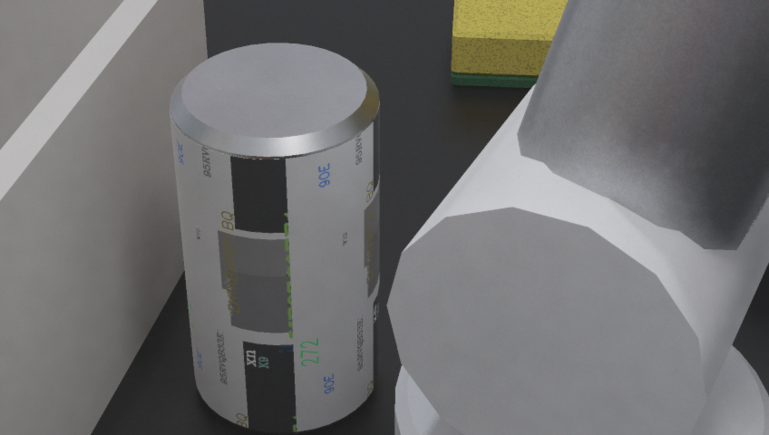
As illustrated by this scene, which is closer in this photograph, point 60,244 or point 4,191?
point 4,191

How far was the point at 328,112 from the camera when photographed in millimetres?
446

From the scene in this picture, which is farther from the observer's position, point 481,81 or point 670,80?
point 481,81

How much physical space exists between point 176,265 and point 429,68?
19.7 cm

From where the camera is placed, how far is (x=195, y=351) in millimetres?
505

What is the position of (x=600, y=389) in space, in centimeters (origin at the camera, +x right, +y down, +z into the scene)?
(5.9, 4.7, 40.0)

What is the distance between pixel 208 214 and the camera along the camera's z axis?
17.89 inches

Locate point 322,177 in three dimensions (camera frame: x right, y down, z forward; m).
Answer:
(-0.019, -0.012, 0.443)

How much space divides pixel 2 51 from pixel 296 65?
0.544ft

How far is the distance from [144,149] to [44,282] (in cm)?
8.4

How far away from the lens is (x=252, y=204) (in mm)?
444

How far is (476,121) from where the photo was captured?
0.672 meters

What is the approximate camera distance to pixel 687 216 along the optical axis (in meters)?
0.382

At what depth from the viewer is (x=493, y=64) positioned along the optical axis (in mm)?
689

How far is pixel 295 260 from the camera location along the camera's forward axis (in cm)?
45.7

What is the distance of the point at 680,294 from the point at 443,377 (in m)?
0.081

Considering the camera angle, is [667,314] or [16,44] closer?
[667,314]
